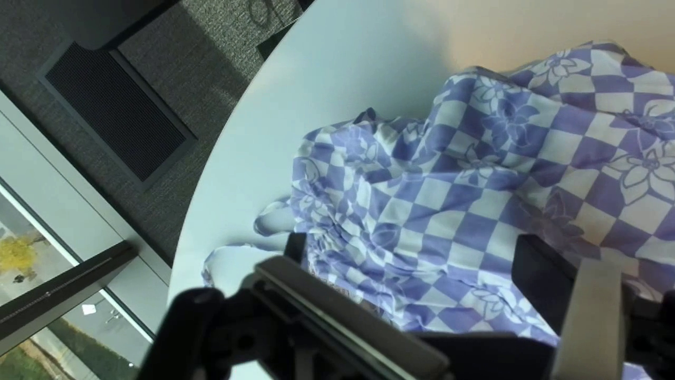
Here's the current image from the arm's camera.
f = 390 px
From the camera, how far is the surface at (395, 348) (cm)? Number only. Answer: 7.8
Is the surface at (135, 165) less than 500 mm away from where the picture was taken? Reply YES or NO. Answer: NO.
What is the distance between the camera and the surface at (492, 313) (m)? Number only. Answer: 0.213
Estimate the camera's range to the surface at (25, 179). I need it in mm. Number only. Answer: 1201
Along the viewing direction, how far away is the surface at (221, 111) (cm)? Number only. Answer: 111.5
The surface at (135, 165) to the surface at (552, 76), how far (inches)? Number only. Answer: 47.8
